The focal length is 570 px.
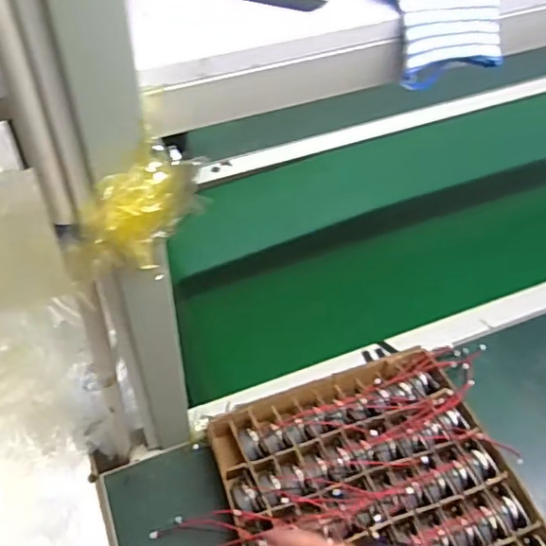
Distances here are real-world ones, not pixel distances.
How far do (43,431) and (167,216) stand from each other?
409mm

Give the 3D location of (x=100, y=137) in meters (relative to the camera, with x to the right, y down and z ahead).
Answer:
(-0.104, -0.081, 0.330)

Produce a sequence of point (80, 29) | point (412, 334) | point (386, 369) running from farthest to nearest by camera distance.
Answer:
point (412, 334), point (386, 369), point (80, 29)

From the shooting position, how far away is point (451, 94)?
1190 mm

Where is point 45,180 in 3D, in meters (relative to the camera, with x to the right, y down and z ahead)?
(-0.148, -0.060, 0.354)

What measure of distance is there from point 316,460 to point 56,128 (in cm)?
49.8

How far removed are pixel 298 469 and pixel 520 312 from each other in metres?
0.409

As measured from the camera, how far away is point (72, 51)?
0.284m

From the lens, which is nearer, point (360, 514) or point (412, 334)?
point (360, 514)

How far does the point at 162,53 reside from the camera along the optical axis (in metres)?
0.369

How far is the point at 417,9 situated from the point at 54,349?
1.701ft

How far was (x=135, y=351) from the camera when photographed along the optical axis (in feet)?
1.720

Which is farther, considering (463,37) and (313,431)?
(313,431)

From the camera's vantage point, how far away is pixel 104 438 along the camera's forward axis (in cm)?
70.2

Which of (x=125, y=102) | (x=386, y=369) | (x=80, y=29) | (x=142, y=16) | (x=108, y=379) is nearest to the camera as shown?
(x=80, y=29)

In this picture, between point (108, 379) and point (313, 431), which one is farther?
point (313, 431)

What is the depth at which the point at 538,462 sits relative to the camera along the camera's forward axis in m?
0.740

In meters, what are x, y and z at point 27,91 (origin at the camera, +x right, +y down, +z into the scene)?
(-0.136, -0.101, 0.300)

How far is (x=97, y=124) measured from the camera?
0.323 meters

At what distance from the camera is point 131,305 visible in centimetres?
47.3

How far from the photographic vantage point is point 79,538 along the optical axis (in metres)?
0.577

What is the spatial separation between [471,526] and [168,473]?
0.348 metres

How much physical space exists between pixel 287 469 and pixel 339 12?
1.613 ft
